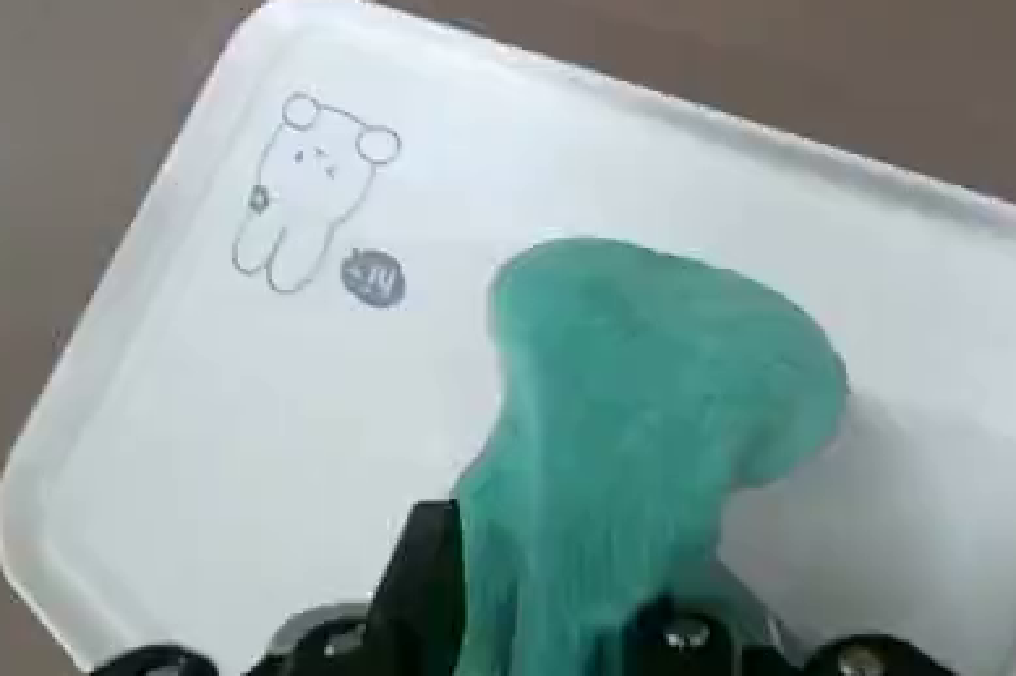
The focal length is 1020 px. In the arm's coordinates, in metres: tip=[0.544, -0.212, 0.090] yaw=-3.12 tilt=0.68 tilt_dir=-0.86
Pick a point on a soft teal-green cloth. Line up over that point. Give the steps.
Soft teal-green cloth: at (667, 382)
Where the gripper would land: (543, 543)
Gap right in the image ≈ 0.022 m
Gap up in the image ≈ 0.023 m
Image right, in the arm's axes = (cos(yaw), sin(yaw)) = (cos(-3.12), sin(-3.12)) = (-1.000, -0.022)
Image up, in the arm's axes = (-sin(yaw), cos(yaw)) = (0.022, -1.000)
Move = gap right * image right + gap up * image up = 0.022 * (-1.000, -0.022) + 0.023 * (0.022, -1.000) = (-0.021, -0.023) m
Target = tip + move = (0.544, -0.212) + (-0.021, -0.023) = (0.523, -0.235) m
Distance to move = sqrt((-0.021)^2 + (-0.023)^2) = 0.031 m
Lined up already (within 0.02 m)? 0.031 >= 0.02, so no
